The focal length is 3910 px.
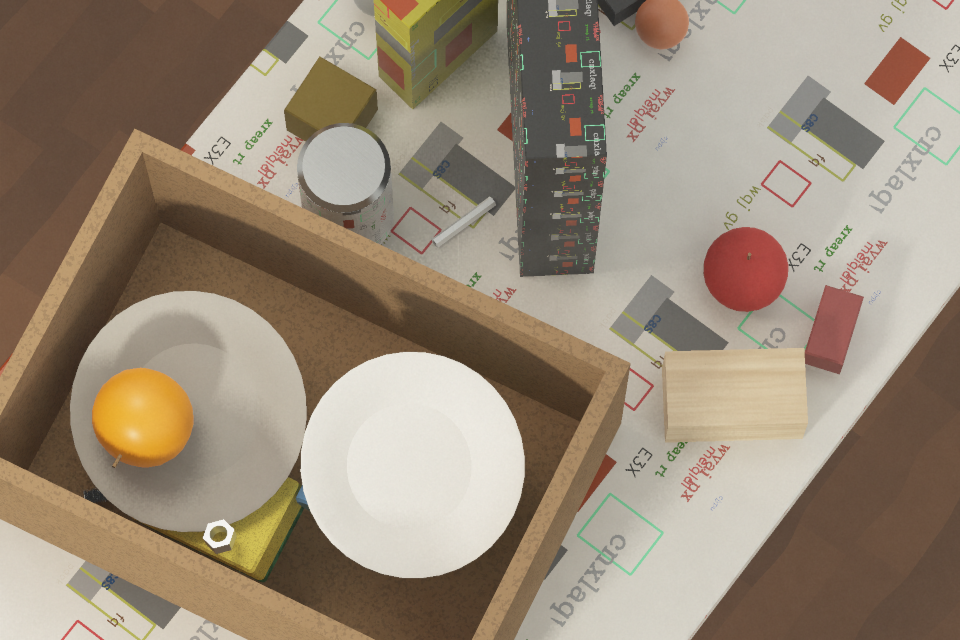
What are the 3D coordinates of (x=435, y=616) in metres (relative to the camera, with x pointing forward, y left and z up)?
(2.784, 0.032, -0.211)

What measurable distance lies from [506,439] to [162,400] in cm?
23.6

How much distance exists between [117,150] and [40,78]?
0.333ft

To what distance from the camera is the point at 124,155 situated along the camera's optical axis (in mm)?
2699

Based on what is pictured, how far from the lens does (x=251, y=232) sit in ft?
9.07

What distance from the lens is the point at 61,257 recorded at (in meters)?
3.59

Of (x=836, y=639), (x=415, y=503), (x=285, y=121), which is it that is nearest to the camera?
(x=415, y=503)

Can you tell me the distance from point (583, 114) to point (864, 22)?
15.48 inches

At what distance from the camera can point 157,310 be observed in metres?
2.71

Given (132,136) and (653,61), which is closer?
(132,136)

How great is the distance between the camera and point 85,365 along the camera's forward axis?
2.71 meters

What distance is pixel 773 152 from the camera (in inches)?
113.38

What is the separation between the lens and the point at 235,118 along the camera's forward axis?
2886 millimetres

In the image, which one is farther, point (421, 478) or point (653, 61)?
point (653, 61)

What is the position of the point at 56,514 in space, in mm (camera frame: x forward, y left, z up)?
(2667, 289, -133)

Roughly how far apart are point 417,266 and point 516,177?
0.17 metres

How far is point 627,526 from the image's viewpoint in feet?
9.20

